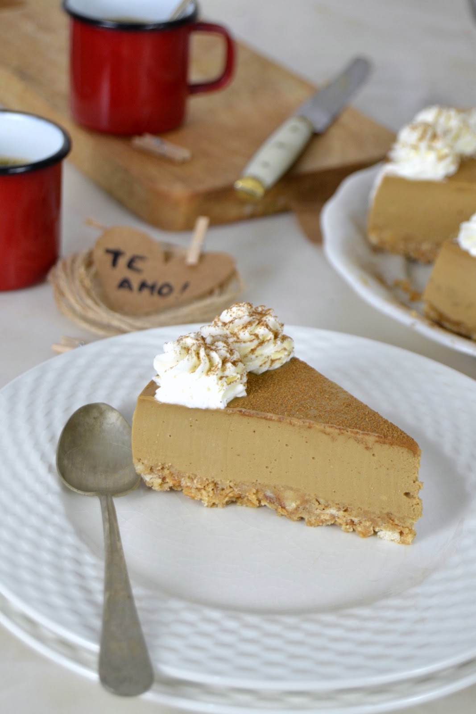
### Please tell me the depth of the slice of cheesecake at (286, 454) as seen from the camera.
Its depth is about 50.6 centimetres.

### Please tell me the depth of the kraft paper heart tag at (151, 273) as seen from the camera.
Its depth is about 61.0 centimetres.

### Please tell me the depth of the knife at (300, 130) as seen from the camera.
Its depth is about 71.2 centimetres.

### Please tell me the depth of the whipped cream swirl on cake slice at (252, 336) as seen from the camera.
Its depth is about 50.8 centimetres.

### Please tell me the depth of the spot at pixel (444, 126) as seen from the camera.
Its depth is about 66.8 centimetres.

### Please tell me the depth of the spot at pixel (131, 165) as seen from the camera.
Its depth is about 68.0 centimetres.

